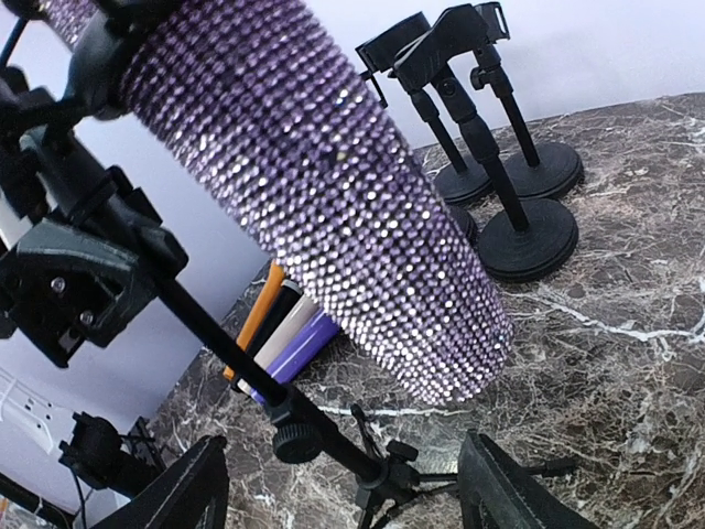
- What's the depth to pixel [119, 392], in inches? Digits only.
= 23.8
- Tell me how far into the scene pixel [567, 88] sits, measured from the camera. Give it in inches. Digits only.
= 18.1
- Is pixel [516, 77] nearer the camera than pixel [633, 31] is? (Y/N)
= N
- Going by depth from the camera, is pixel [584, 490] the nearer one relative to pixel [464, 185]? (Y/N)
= Y
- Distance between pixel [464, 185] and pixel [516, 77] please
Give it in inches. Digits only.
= 8.7
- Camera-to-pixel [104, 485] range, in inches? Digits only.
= 14.6
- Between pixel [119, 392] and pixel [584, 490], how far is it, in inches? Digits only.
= 28.6
